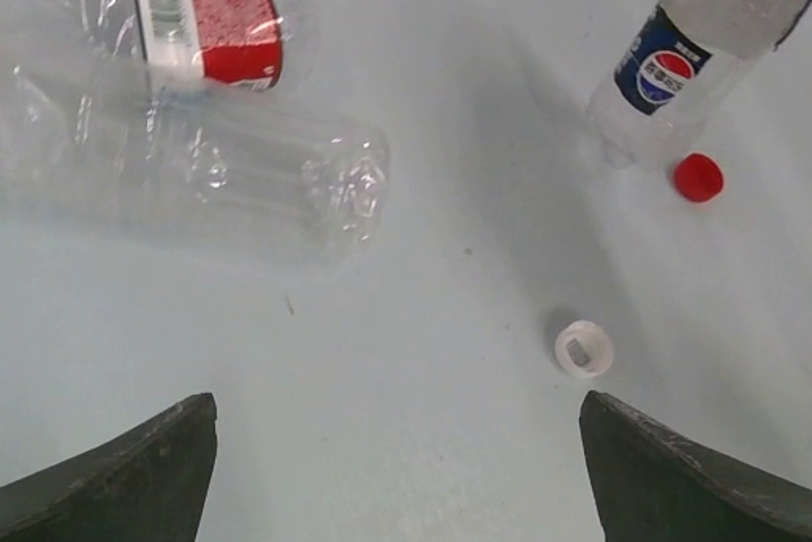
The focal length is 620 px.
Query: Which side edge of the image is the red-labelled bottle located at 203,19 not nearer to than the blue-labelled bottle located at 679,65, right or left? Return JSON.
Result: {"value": "right"}
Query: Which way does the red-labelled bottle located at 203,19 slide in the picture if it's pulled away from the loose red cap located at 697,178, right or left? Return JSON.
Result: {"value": "left"}
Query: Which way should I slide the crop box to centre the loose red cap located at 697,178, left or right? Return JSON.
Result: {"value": "right"}
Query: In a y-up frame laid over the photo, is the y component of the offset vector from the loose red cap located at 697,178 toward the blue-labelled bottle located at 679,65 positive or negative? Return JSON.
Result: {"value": "positive"}
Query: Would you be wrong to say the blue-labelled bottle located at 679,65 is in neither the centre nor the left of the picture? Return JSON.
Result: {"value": "no"}
